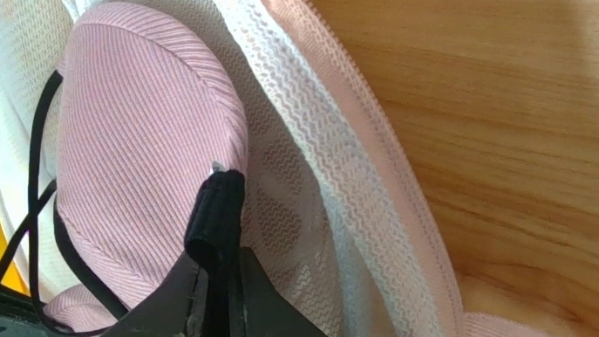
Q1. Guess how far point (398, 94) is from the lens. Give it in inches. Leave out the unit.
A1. 5.4

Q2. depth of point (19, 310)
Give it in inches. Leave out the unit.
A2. 10.1

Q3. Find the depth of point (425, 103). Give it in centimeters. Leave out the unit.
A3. 13.2

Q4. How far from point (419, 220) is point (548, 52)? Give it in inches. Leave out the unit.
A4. 1.5

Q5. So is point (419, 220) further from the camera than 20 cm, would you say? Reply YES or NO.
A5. NO

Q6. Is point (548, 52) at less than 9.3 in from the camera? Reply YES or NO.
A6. YES

